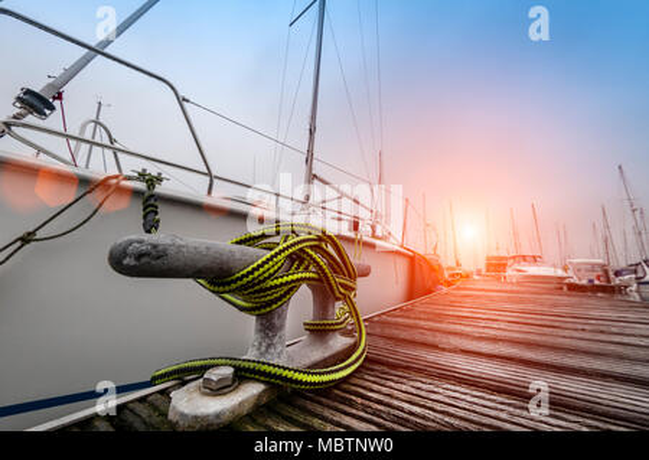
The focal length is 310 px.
**I'd like the distance from the camera to the dark fitting on mast at pixel (x=33, y=103). I need it in cm. A rough figure will do. Leave out the unit.**
126

**How far back from the lens is the spot at pixel (x=7, y=237) (cm)? A rough figure will do. Leave out the unit.**
81

**ok so the spot at pixel (x=127, y=374) and the spot at pixel (x=42, y=390), which one is further away from the camera in this shot**
spot at pixel (x=127, y=374)

